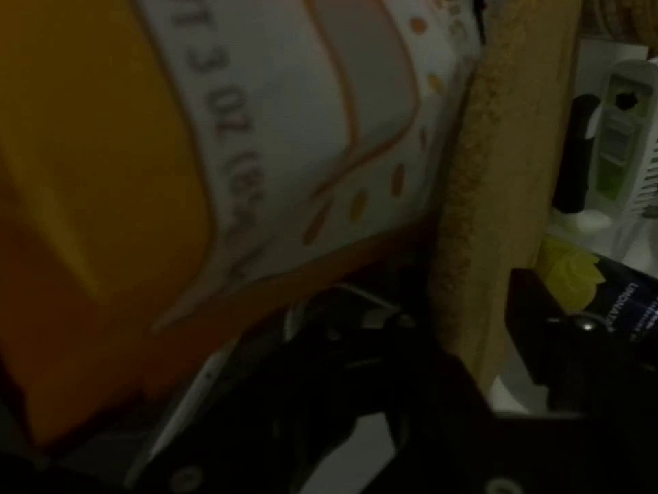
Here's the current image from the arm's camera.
Find the real distance, not the image one, between the orange-and-white package at (x=317, y=138) and the coaster at (x=502, y=185). In cm, please.
8.8 cm.
How far does the coaster at (x=502, y=185) lie from the point of view of this shot, in cm?
14.7 cm.
Estimate the distance between the camera and the orange-and-white package at (x=317, y=138). In cm, please.
7.7 cm.
Is the point at (x=419, y=221) located more distant from the camera compared to the point at (x=175, y=152)? Write 1 for yes and 0 for no.
1
Depth of the point at (x=586, y=240) from the viewer, in cm?
30.0 cm.
Which is closer to the camera if you compare the point at (x=365, y=162) and the point at (x=642, y=245)?
The point at (x=365, y=162).
